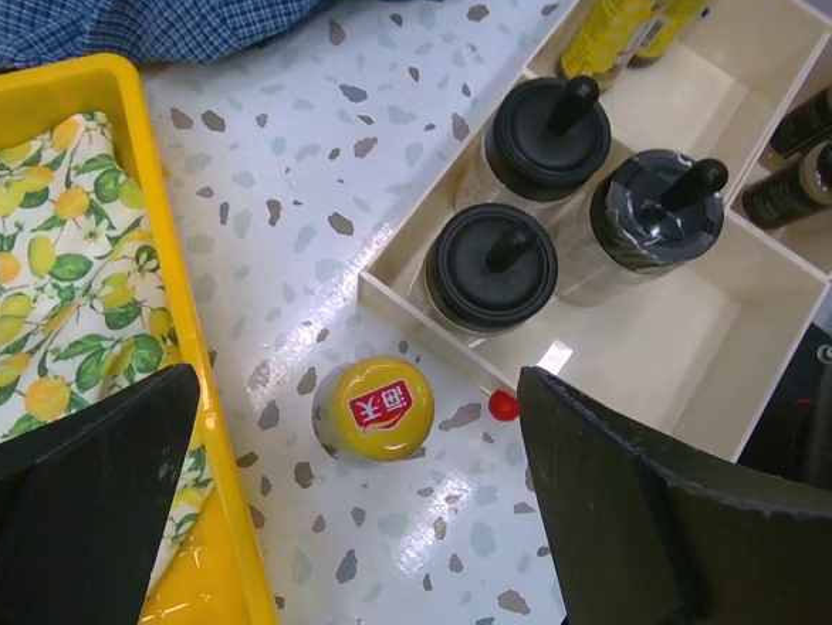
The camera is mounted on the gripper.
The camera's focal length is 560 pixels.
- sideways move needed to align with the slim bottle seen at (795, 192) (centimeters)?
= 26.8 right
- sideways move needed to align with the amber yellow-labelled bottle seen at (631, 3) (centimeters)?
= 15.7 right
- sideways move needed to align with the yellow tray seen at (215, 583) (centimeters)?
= 9.3 left
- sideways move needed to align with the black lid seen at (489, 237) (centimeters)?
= 5.9 right
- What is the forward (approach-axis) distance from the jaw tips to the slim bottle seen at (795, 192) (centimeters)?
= 19.3
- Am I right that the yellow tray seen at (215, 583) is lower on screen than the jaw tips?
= yes
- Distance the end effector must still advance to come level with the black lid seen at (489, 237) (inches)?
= 4.6
